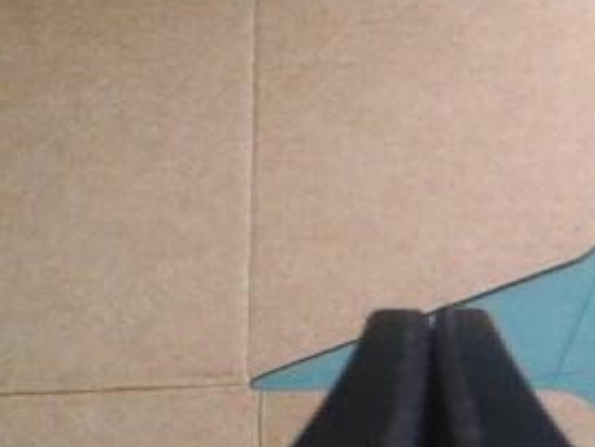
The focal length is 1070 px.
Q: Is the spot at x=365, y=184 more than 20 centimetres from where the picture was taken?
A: Yes.
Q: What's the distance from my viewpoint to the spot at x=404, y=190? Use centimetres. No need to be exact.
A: 28 centimetres.
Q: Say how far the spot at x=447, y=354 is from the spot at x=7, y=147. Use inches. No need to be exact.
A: 9 inches.
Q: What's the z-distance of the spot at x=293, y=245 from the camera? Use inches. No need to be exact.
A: 11 inches.
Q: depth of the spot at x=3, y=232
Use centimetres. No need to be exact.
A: 30 centimetres.
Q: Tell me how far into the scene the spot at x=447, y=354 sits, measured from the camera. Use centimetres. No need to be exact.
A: 11 centimetres.
